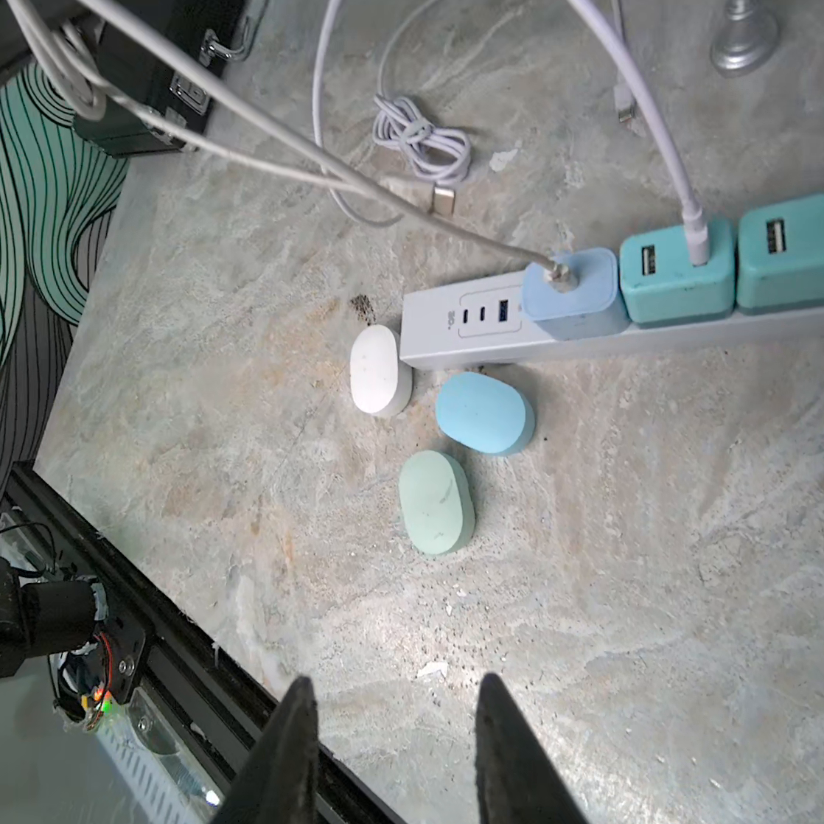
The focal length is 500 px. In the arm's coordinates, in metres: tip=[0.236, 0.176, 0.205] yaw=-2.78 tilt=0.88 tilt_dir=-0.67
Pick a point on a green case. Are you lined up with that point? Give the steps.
Green case: pixel (434, 515)
Going straight down, the gripper lands at: (593, 613)
Offset right in the image ≈ -0.079 m
Offset up in the image ≈ 0.049 m
Image right, in the arm's axes = (cos(yaw), sin(yaw)) = (cos(-2.78), sin(-2.78)) = (-0.935, -0.354)
Image up, in the arm's axes = (-sin(yaw), cos(yaw)) = (0.354, -0.935)
Move = offset right · image right + offset up · image up = -0.079 · (-0.935, -0.354) + 0.049 · (0.354, -0.935) = (0.091, -0.018) m
Goal = tip + move = (0.236, 0.176) + (0.091, -0.018) = (0.327, 0.158) m
Length of the move = √(0.091² + (-0.018)²) = 0.093 m
Lined up (within 0.02 m)? 0.093 ≥ 0.02, so no
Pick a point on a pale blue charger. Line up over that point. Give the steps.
Pale blue charger: pixel (570, 304)
Going straight down, the gripper lands at: (593, 613)
Offset right in the image ≈ 0.016 m (as if seen from straight overhead; perspective puts the point's pixel left of the landing spot)
Offset up in the image ≈ 0.130 m
Image right, in the arm's axes = (cos(yaw), sin(yaw)) = (cos(-2.78), sin(-2.78)) = (-0.935, -0.354)
Image up, in the arm's axes = (-sin(yaw), cos(yaw)) = (0.354, -0.935)
Move = offset right · image right + offset up · image up = 0.016 · (-0.935, -0.354) + 0.130 · (0.354, -0.935) = (0.031, -0.127) m
Goal = tip + move = (0.236, 0.176) + (0.031, -0.127) = (0.267, 0.049) m
Length of the move = √(0.031² + (-0.127)²) = 0.131 m
Lined up before the move (within 0.02 m)? 0.131 ≥ 0.02, so no
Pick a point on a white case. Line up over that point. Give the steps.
White case: pixel (380, 367)
Going straight down, the gripper lands at: (593, 613)
Offset right in the image ≈ -0.116 m
Offset up in the image ≈ 0.142 m
Image right, in the arm's axes = (cos(yaw), sin(yaw)) = (cos(-2.78), sin(-2.78)) = (-0.935, -0.354)
Image up, in the arm's axes = (-sin(yaw), cos(yaw)) = (0.354, -0.935)
Move = offset right · image right + offset up · image up = -0.116 · (-0.935, -0.354) + 0.142 · (0.354, -0.935) = (0.159, -0.092) m
Goal = tip + move = (0.236, 0.176) + (0.159, -0.092) = (0.395, 0.084) m
Length of the move = √(0.159² + (-0.092)²) = 0.184 m
Lined up before the move (within 0.02 m)? 0.184 ≥ 0.02, so no
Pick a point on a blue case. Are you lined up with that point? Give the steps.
Blue case: pixel (483, 414)
Going straight down, the gripper lands at: (593, 613)
Offset right in the image ≈ -0.045 m
Offset up in the image ≈ 0.101 m
Image right, in the arm's axes = (cos(yaw), sin(yaw)) = (cos(-2.78), sin(-2.78)) = (-0.935, -0.354)
Image up, in the arm's axes = (-sin(yaw), cos(yaw)) = (0.354, -0.935)
Move = offset right · image right + offset up · image up = -0.045 · (-0.935, -0.354) + 0.101 · (0.354, -0.935) = (0.078, -0.079) m
Goal = tip + move = (0.236, 0.176) + (0.078, -0.079) = (0.314, 0.097) m
Length of the move = √(0.078² + (-0.079)²) = 0.111 m
Lined up (within 0.02 m)? 0.111 ≥ 0.02, so no
